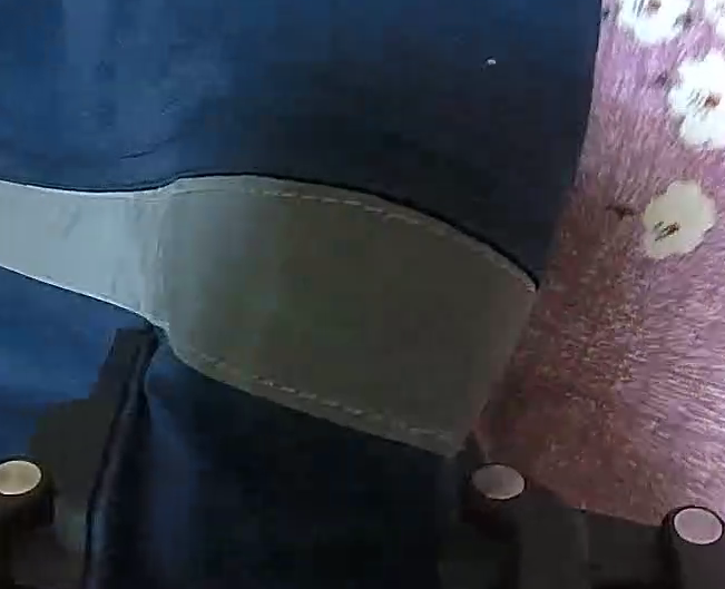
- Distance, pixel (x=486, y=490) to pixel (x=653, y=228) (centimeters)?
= 9.9
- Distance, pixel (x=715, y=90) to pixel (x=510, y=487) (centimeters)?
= 12.7
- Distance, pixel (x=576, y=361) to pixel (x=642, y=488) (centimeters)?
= 3.5
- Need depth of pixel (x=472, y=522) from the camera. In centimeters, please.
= 8.5
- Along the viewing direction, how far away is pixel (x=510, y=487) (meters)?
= 0.085
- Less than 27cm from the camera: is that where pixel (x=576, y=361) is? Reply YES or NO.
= YES.
